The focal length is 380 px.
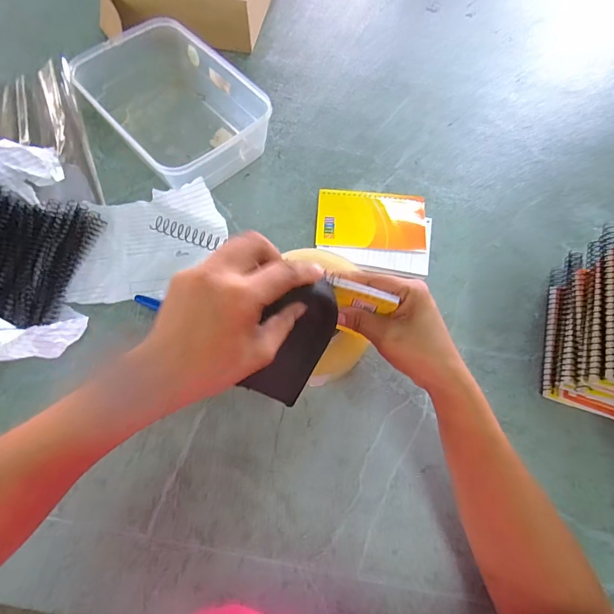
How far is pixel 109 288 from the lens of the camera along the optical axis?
0.43 m

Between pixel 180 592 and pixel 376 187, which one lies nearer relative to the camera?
pixel 180 592

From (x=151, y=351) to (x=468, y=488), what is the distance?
0.855 ft

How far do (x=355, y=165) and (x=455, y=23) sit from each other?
0.37m

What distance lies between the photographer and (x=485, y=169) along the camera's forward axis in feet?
1.68

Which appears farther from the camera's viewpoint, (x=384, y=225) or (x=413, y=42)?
(x=413, y=42)

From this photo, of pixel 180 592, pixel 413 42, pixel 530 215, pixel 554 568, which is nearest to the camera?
pixel 554 568

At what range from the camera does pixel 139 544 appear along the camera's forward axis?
0.34m

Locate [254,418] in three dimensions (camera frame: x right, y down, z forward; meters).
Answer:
(-0.052, 0.110, 0.378)

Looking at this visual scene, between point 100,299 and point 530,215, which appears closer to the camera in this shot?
point 100,299

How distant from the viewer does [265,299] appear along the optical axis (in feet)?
0.73

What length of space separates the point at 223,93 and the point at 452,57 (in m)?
0.36

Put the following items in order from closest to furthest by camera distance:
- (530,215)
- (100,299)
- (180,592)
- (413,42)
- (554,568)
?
(554,568)
(180,592)
(100,299)
(530,215)
(413,42)

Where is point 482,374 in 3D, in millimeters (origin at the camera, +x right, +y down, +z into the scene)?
(182, 70, 397)

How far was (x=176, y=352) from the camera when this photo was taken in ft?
0.70

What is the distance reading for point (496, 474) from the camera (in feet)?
0.94

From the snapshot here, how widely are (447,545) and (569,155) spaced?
1.677 ft

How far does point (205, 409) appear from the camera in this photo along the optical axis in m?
0.38

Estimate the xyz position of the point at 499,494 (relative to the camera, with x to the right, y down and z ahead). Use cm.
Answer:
(14.4, 14.0, 28.6)

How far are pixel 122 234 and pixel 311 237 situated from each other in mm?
224

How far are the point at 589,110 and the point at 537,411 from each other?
46.8 cm

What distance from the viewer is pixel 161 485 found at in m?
0.35

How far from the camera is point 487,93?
1.878ft
